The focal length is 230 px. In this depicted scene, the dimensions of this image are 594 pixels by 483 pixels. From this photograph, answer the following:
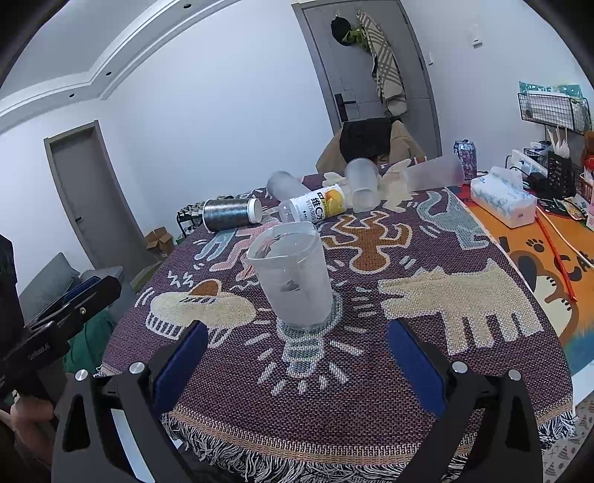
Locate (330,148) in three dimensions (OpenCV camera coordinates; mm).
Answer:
(177, -565, 1113)

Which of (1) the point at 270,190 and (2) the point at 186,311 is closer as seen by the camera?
(2) the point at 186,311

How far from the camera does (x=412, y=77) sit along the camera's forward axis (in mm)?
1191

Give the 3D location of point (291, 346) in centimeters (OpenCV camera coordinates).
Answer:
(-0.6, 9.9, 23.1)

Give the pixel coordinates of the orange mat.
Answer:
(535, 253)

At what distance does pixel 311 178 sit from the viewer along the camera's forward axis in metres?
0.663

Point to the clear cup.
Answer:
[293,275]

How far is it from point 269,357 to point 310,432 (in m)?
0.096

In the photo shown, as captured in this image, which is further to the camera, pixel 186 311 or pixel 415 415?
pixel 186 311

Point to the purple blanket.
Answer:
(371, 372)

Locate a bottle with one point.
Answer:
(316, 208)

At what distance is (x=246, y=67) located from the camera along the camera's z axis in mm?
1370

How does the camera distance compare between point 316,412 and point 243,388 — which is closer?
point 316,412

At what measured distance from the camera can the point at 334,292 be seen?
28.2 cm

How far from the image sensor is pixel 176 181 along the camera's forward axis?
2.042 metres

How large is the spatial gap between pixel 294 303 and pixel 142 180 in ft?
8.883

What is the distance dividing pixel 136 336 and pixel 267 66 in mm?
1957

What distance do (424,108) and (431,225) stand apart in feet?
5.473

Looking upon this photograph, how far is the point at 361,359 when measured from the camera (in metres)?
0.193

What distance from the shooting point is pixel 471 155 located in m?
0.403

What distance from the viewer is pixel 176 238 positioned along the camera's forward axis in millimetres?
2476
